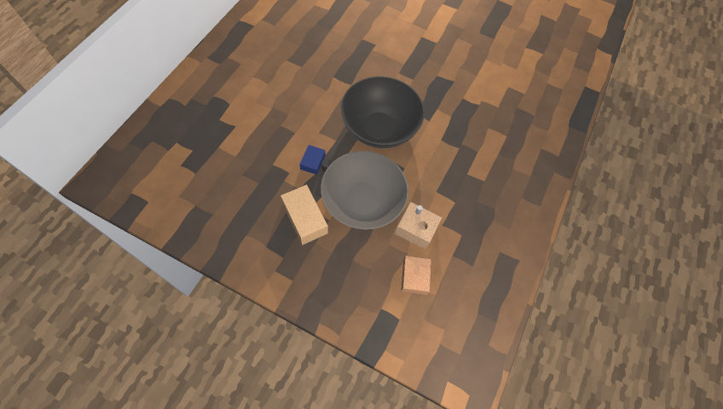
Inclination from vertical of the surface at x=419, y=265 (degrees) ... 90°
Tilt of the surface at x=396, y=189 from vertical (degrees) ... 42°
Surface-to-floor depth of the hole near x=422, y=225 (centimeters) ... 2 cm
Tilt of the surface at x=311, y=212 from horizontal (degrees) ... 0°
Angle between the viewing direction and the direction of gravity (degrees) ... 25°
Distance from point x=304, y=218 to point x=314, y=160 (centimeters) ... 15 cm
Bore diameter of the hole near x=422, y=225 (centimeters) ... 2 cm
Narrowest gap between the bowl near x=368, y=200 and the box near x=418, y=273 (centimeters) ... 7 cm
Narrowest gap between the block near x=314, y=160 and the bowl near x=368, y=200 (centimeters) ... 4 cm
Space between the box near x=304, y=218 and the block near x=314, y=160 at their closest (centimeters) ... 5 cm
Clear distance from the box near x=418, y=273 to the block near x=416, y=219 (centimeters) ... 3 cm
